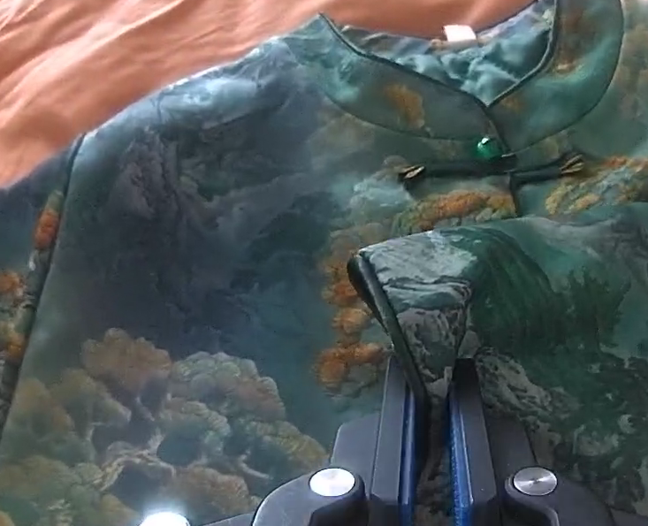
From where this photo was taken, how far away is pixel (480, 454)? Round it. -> The depth is 8 centimeters.
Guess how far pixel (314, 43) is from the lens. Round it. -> The camera is 26 centimeters from pixel (314, 43).
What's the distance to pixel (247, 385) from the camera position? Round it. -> Close to 18 centimeters.
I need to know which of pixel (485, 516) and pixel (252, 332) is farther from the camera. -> Pixel (252, 332) lies farther out.
